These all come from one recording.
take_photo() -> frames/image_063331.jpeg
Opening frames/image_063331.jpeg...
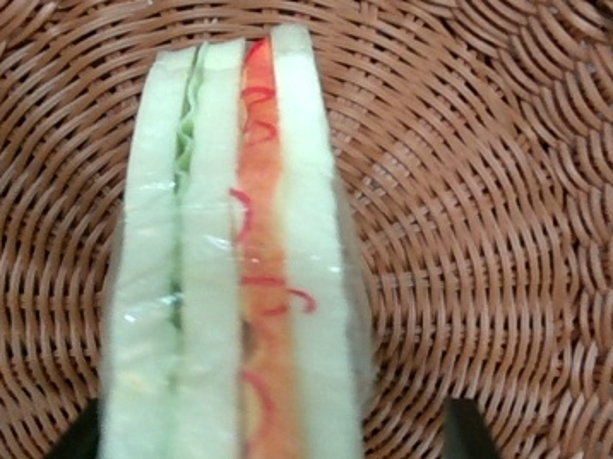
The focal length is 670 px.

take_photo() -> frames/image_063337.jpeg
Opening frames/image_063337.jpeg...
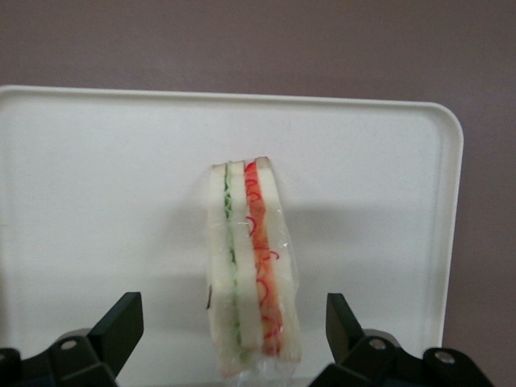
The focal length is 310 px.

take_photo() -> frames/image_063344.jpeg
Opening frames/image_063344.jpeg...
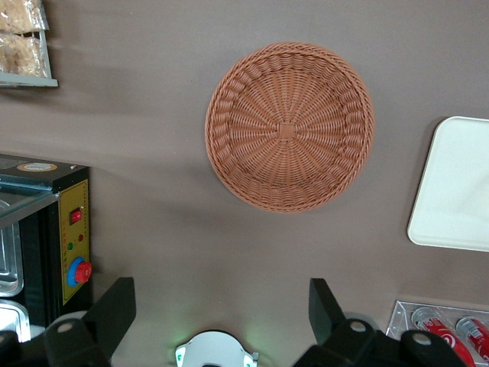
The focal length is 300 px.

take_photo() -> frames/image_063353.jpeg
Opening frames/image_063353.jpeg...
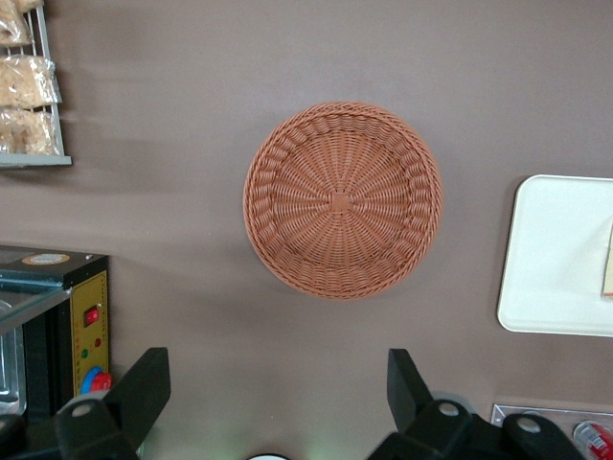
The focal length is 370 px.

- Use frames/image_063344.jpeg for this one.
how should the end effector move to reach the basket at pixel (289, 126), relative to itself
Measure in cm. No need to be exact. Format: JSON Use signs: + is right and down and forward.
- {"right_cm": 9, "down_cm": -10, "forward_cm": 41}
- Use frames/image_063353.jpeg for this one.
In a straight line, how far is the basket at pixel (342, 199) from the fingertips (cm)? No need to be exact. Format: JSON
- {"value_cm": 44}
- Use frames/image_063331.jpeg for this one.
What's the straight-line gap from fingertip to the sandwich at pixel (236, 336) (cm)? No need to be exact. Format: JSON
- {"value_cm": 4}
